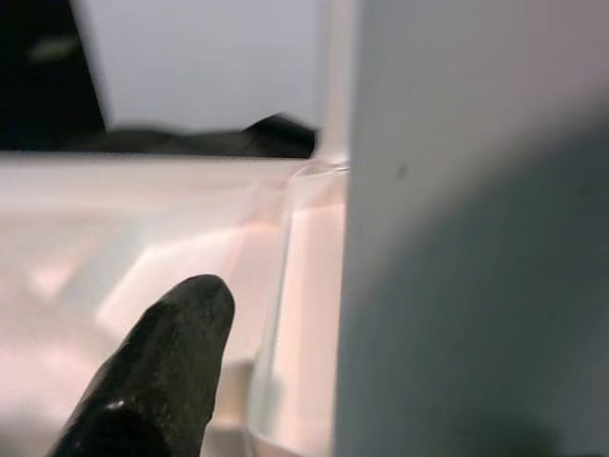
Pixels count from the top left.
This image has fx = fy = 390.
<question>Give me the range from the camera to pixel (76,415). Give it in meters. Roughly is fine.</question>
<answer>The depth is 0.06 m.</answer>
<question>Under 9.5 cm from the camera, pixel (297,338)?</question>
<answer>no</answer>
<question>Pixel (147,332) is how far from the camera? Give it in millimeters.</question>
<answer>Depth: 70 mm.</answer>
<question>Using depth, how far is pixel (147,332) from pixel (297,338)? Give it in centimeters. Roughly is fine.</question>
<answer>Straight line: 11 cm.</answer>
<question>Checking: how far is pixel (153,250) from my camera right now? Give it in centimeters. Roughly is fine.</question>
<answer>It's about 25 cm away.</answer>
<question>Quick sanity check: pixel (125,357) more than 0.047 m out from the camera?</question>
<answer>yes</answer>
